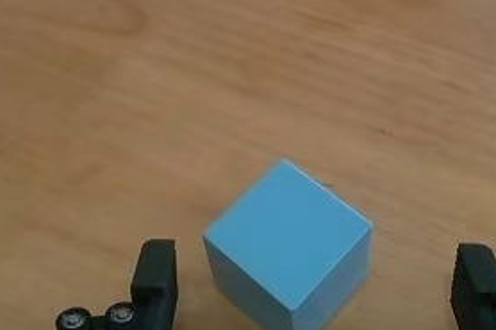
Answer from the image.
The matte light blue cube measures 3.9 centimetres across.
